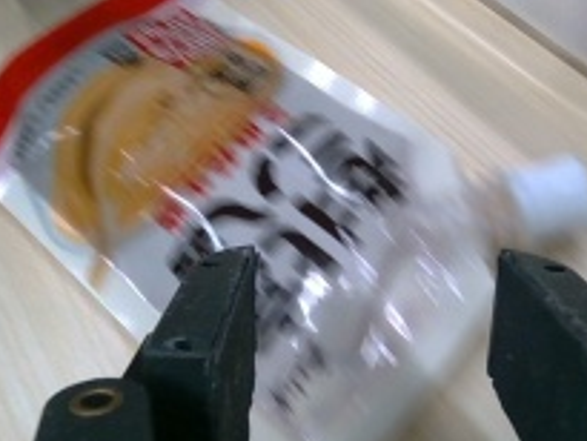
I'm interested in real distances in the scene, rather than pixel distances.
Tell me how far it is between pixel (270, 133) and pixel (554, 390).
roughly 4.1 inches

From this vantage point, how far off is pixel (164, 405)?
roughly 2.8 inches

How far off is pixel (436, 319) from whoever took this picture?
roughly 5.8 inches

How far is pixel (167, 81) from me, looking through this camera?
roughly 7.1 inches

From where this photo was taken, how far away is pixel (459, 21)?
roughly 7.6 inches

distance camera pixel (554, 390)
roughly 3.1 inches

Let me know the depth of pixel (270, 133).
roughly 6.4 inches

Looking at this photo, what's the depth of pixel (488, 416)?
roughly 5.4 inches

